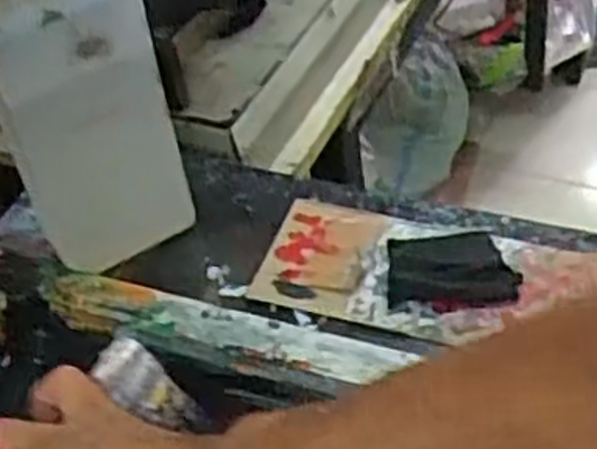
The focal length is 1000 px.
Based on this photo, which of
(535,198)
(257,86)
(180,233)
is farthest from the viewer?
(535,198)

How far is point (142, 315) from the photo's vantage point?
589 mm

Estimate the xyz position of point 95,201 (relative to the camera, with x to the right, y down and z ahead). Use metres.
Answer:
(-0.127, -0.014, 0.633)

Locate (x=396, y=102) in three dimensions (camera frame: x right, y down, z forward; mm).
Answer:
(152, -189, 1532)

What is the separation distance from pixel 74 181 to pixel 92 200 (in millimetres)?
20

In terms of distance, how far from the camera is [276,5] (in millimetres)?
879

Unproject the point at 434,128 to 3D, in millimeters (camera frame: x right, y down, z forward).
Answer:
(220, -155, 1604)

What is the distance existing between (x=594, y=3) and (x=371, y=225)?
1.291 metres

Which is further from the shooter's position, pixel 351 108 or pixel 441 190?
pixel 441 190

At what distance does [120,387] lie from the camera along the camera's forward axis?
1.683ft

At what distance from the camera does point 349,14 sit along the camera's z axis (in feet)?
2.946

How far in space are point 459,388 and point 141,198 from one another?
0.305 meters

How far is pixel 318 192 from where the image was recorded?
69.7 centimetres

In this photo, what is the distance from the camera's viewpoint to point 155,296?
0.595 m

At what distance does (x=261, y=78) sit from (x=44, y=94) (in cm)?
28.4

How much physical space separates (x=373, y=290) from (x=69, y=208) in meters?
0.198

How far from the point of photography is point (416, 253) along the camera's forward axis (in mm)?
652

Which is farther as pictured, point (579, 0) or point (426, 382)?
point (579, 0)

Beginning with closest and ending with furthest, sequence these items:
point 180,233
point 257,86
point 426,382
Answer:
point 426,382
point 180,233
point 257,86

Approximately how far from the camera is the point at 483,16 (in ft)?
5.512

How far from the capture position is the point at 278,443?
0.431 m

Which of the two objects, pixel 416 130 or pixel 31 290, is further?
pixel 416 130

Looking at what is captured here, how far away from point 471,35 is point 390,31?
30.17 inches
